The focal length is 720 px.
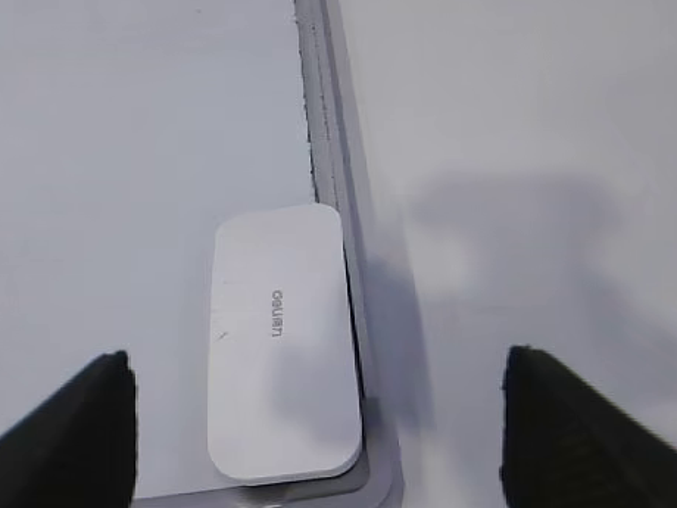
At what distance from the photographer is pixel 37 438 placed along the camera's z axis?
89mm

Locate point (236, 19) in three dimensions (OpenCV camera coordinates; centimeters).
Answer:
(-6.9, -15.8, 48.5)

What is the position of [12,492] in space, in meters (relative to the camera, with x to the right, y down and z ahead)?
(-0.035, 0.026, 0.078)

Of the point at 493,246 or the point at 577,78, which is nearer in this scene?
the point at 493,246

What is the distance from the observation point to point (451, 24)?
47.3cm

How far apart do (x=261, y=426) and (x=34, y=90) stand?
299 millimetres

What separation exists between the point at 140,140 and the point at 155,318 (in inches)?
4.97

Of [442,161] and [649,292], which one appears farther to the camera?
[442,161]

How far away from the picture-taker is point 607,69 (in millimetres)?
436

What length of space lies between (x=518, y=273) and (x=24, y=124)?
0.31 meters

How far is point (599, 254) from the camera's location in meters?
0.36

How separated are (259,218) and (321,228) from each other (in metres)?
0.03

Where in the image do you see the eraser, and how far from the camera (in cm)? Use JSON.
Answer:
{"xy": [284, 340], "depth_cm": 30.2}

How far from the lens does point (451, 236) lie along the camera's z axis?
378 millimetres

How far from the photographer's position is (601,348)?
0.34 metres

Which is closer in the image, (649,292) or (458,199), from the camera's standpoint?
(649,292)

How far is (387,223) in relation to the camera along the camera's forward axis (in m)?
0.39

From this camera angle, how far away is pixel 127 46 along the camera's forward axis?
481 millimetres
